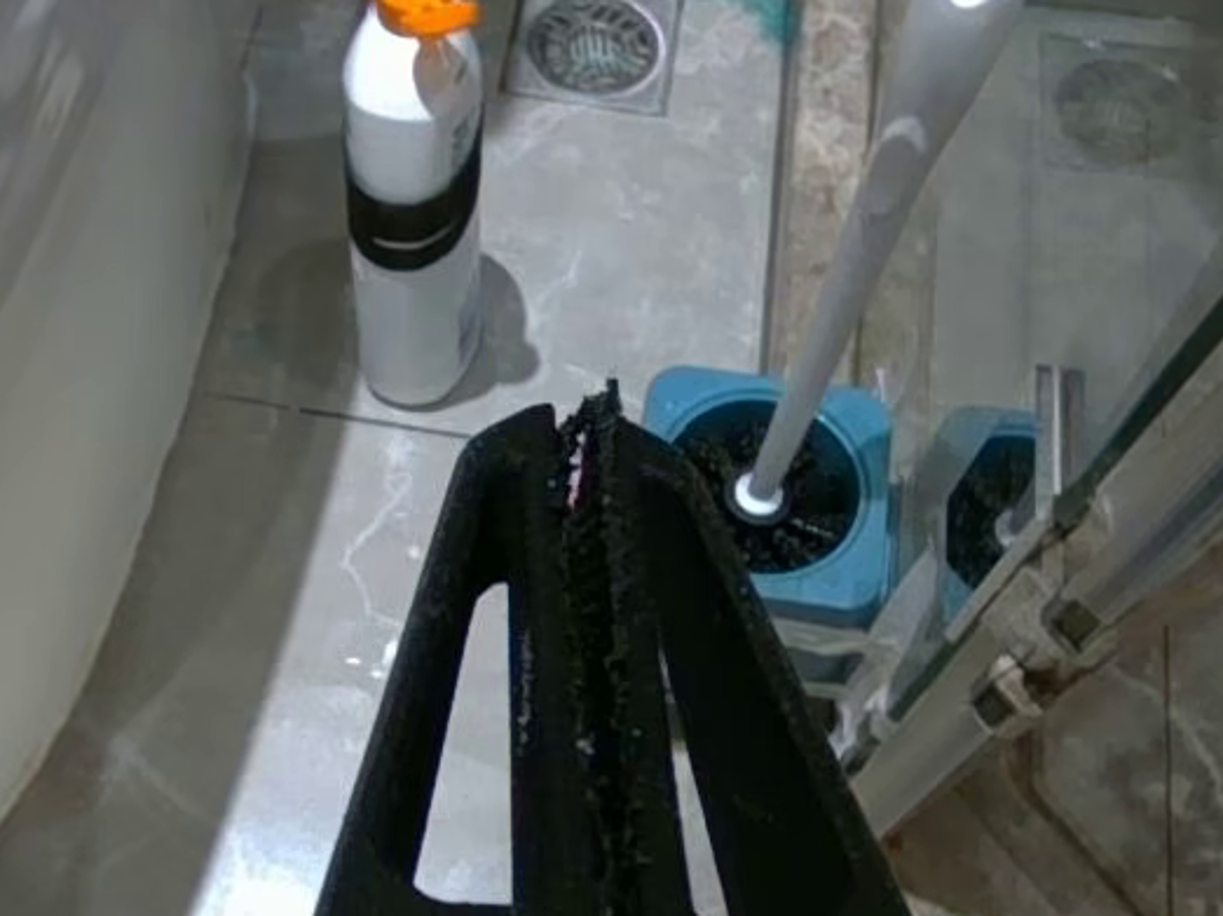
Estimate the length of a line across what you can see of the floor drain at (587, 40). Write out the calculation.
Actual size ~ 9.2 cm
Edge pixels: (518, 29), (668, 53)
Size in pixels = sqrt((668 - 518)**2 + (53 - 29)**2) = 152 px
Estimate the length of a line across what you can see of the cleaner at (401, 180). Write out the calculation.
Actual size ~ 5.7 cm
Edge pixels: (347, 180), (479, 180)
Size in pixels = 479 - 347 = 132 px
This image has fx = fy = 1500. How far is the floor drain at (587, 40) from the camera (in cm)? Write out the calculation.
Distance = focal length * actual size / size in pixels = 1500 * 9.2 / 152 = 90.8 cm
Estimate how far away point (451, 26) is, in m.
0.564
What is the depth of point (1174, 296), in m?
0.343
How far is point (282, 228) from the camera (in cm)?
85.2
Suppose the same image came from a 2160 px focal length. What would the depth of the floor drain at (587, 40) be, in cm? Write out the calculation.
Distance = focal length * actual size / size in pixels = 2160 * 9.2 / 152 = 130.7 cm
